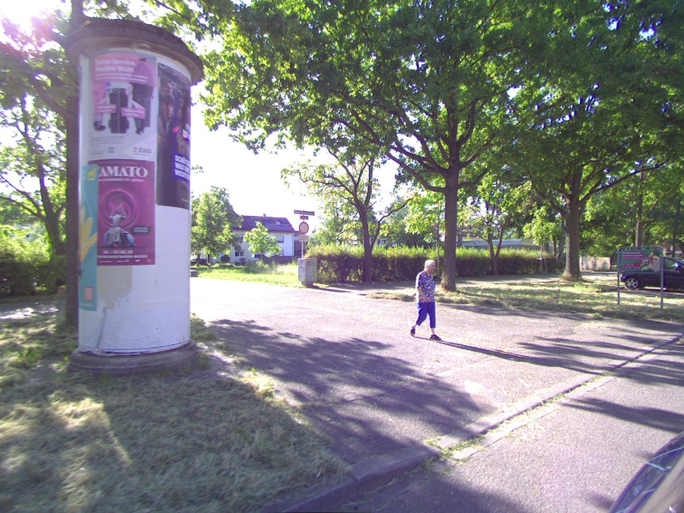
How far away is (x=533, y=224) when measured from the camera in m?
38.0

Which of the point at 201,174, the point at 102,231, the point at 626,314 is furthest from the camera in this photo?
the point at 201,174

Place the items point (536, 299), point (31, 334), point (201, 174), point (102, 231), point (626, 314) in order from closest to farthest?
point (102, 231), point (31, 334), point (626, 314), point (536, 299), point (201, 174)

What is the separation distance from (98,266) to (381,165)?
2053 centimetres

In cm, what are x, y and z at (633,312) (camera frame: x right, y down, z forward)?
(745, 138, 1135)

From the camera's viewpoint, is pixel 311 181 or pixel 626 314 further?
pixel 311 181

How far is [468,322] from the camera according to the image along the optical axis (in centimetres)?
1000

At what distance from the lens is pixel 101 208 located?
4.83 m

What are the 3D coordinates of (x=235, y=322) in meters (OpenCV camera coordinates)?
(-2.28, 1.37, 8.99)

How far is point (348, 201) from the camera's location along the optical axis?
22011 millimetres

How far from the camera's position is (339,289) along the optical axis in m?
17.8

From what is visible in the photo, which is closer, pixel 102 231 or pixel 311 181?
pixel 102 231

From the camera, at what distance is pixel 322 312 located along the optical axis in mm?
10934

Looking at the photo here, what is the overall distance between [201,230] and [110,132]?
3777cm

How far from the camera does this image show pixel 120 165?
484cm

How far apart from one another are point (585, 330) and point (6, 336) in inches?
428

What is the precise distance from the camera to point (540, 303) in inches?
499

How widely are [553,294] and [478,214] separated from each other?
16.4 m

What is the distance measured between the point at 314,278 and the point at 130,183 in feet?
48.8

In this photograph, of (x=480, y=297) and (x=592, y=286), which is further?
(x=592, y=286)

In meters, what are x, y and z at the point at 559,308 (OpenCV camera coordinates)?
(6.04, 1.39, 12.19)

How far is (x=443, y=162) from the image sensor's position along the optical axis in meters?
15.9

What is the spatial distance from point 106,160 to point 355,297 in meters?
10.9
